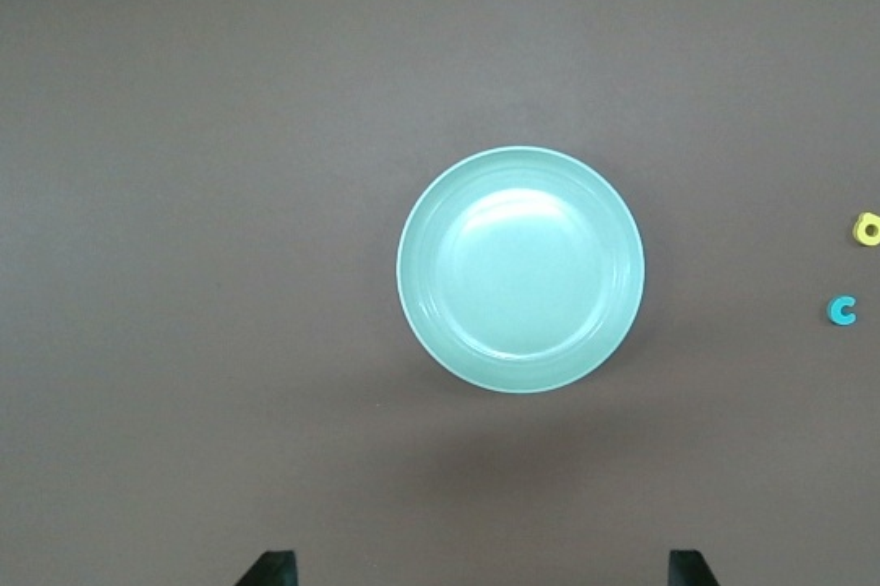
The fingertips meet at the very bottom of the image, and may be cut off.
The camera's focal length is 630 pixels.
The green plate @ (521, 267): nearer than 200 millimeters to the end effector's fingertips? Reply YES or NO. NO.
